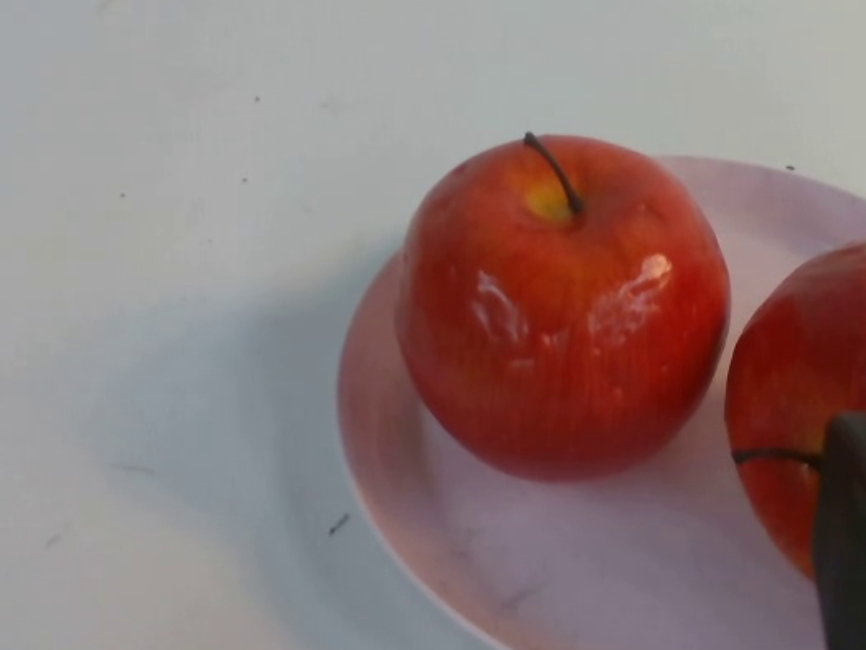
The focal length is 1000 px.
If you kept only the pixel columns with index above width / 2, would the part of the pink plate at pixel <650, 560> still be visible?
Yes
To slide the pink plate at pixel <650, 560> toward the centre of the photo, which side of it should I push, left or right?
Right
